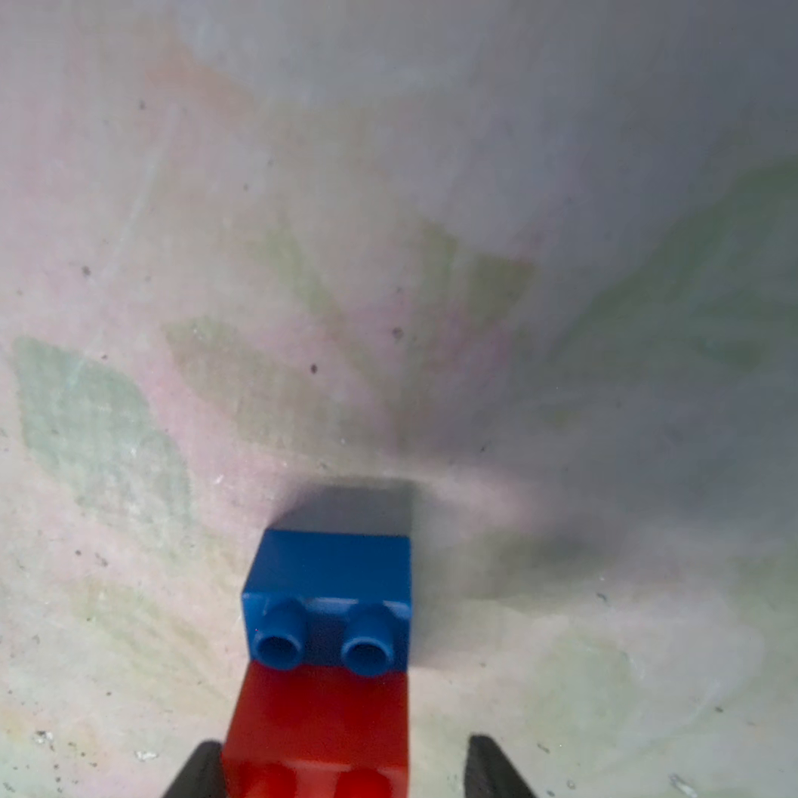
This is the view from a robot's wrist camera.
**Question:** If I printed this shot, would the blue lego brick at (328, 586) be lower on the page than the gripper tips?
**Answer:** no

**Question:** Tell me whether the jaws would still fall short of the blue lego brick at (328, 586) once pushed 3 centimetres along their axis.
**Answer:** no

